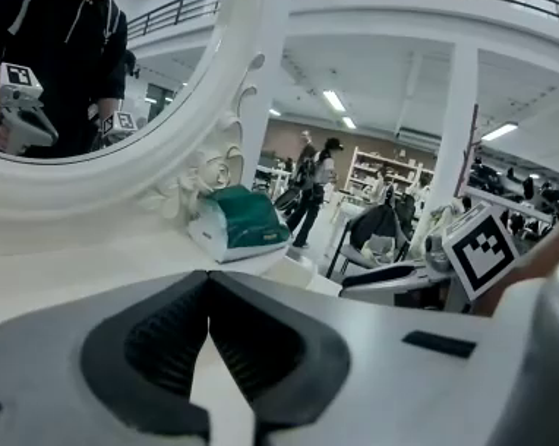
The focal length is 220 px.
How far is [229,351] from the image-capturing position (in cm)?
10.2

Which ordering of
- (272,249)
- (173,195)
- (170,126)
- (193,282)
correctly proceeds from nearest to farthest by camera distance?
(193,282), (170,126), (173,195), (272,249)

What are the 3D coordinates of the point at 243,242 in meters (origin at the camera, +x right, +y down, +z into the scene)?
(-0.048, 0.027, 0.307)

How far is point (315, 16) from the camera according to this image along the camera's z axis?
200.3cm

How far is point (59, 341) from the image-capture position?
4.3cm

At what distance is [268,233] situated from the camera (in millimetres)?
338

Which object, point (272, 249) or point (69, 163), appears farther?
point (272, 249)

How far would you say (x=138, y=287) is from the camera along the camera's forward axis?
85mm

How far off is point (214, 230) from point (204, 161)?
0.351 ft

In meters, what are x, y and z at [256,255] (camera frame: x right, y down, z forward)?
(-0.033, 0.048, 0.341)

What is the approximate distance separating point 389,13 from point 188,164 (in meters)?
2.78

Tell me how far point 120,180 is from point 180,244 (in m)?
0.13

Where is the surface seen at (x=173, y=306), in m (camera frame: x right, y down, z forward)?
(-0.039, 0.035, 0.082)

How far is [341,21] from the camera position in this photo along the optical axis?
6.248 feet

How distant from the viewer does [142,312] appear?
2.71 inches

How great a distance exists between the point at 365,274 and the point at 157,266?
0.27 meters

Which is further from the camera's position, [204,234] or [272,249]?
[272,249]

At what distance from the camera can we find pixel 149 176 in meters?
0.23

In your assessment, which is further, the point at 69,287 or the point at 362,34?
the point at 362,34

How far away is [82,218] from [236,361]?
21.7 cm

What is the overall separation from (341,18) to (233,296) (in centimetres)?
298.9

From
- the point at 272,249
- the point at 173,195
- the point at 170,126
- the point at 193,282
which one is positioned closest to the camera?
the point at 193,282

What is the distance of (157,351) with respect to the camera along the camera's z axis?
0.07 m
